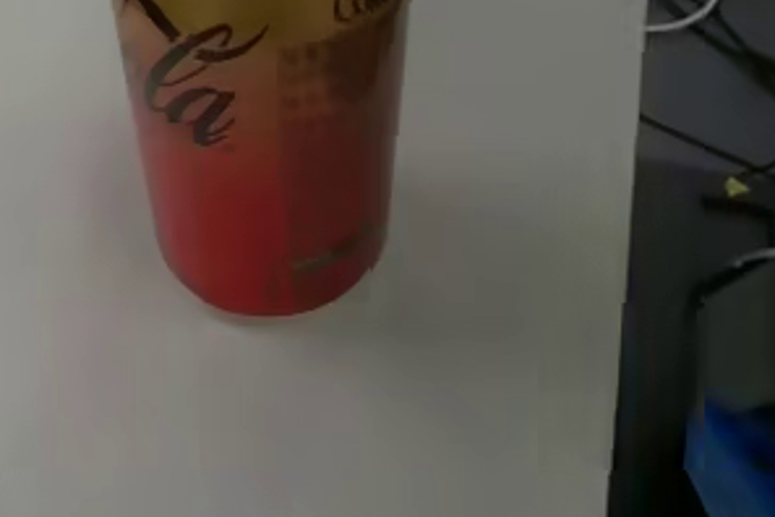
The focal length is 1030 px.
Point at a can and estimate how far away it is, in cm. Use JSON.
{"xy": [257, 61], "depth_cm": 20.2}
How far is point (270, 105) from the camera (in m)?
0.212
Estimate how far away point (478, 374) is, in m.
0.274
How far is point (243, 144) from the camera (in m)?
0.222
